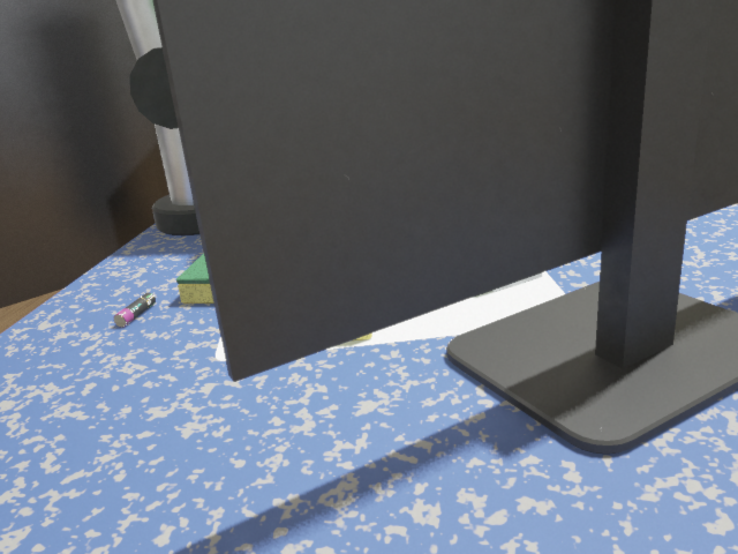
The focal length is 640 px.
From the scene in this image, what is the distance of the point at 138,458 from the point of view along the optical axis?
423mm

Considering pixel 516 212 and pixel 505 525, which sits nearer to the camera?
pixel 505 525

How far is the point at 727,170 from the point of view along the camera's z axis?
1.607 ft

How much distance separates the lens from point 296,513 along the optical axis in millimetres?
365

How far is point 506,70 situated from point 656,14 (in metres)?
0.095

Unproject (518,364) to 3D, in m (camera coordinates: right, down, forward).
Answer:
(0.111, 0.064, 0.471)

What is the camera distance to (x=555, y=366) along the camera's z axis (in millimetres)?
464

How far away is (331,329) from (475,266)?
0.330 ft

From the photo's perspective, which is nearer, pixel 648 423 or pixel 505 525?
pixel 505 525

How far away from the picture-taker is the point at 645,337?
1.494 feet

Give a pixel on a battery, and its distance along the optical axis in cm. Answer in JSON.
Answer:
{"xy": [134, 309], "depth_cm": 61.9}

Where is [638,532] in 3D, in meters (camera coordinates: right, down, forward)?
(0.140, 0.133, 0.330)

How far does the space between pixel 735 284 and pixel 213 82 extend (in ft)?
1.683

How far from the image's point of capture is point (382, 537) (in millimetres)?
342

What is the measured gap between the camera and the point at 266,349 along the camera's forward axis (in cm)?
33.1

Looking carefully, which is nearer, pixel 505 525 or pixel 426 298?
pixel 505 525

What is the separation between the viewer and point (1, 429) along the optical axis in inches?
18.45

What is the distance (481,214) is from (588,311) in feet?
0.690
